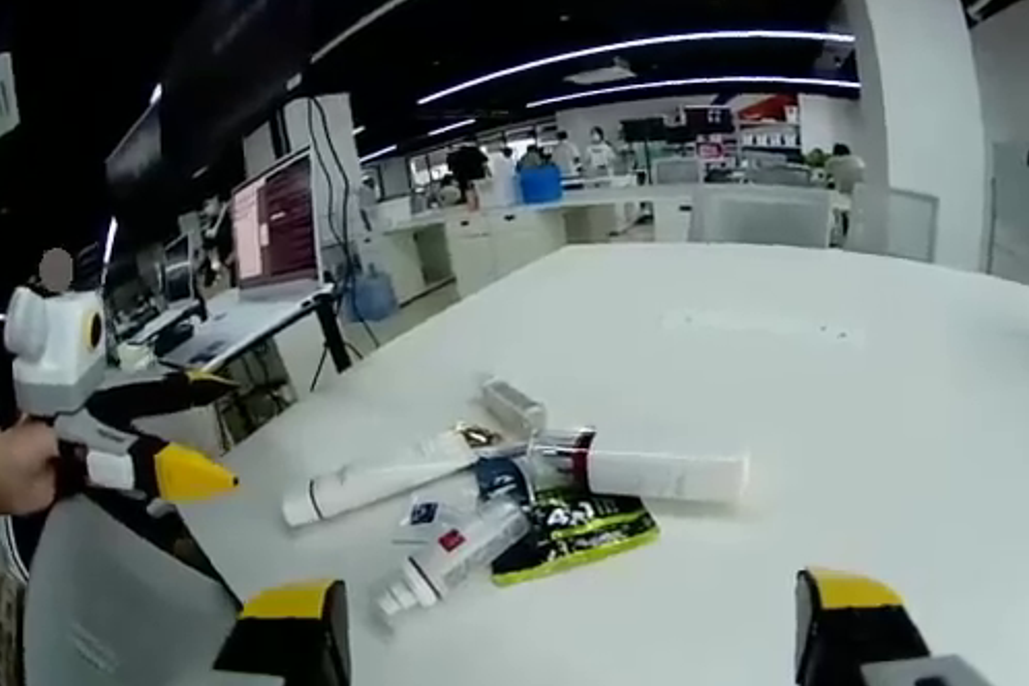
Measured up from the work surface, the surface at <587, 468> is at 29 mm.
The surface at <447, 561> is 29 mm above the work surface.
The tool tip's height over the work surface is 125 mm.
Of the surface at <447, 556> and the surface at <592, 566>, the surface at <447, 556> is higher.
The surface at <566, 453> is 32 mm above the work surface.
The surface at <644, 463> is 31 mm above the work surface.
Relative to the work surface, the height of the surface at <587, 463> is 32 mm.
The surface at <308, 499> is 29 mm above the work surface.
